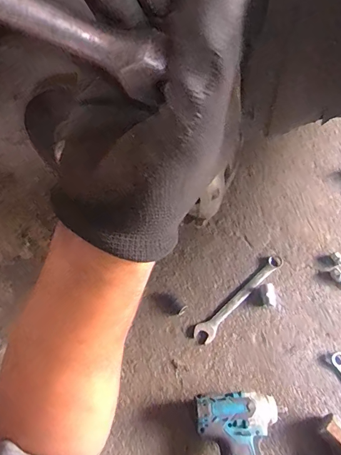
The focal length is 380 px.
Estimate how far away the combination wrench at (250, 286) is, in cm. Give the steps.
Opposite edges: (279, 257), (196, 340)
Actual size across the line of sight ≈ 22.6 cm
Size in the image = √((279 − 196)² + (340 − 257)²) = 117 px
Depth = focal length × actual size ÷ size in the image = 380 × 22.6 ÷ 117 = 73.4 cm
